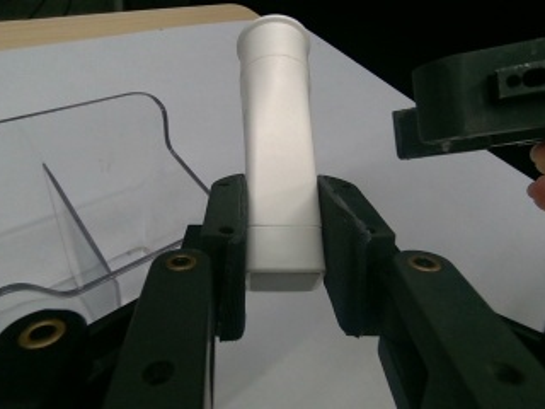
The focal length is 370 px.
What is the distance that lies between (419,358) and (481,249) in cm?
25.6

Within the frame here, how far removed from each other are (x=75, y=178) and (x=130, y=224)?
0.246ft

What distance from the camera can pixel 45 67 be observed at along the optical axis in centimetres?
29.8

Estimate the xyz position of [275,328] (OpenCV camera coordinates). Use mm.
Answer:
(1, 66, 199)

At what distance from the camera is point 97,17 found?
0.419 m

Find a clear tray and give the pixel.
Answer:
(22,224)

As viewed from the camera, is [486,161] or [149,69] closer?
[149,69]

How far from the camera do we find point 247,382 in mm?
177

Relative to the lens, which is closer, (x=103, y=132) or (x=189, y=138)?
(x=103, y=132)

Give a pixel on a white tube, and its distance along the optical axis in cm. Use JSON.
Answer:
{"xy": [281, 144], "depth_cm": 10.0}

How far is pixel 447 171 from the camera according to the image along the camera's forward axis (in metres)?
0.345

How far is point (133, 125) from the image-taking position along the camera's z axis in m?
0.148

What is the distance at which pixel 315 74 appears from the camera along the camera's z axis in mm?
409

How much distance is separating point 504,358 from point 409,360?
1.9 cm

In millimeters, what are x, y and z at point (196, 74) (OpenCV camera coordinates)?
(-72, -124, 348)

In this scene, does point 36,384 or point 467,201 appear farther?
point 467,201

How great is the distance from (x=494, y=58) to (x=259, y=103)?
0.221ft

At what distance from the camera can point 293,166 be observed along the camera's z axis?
10.0cm

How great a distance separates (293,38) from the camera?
112 millimetres
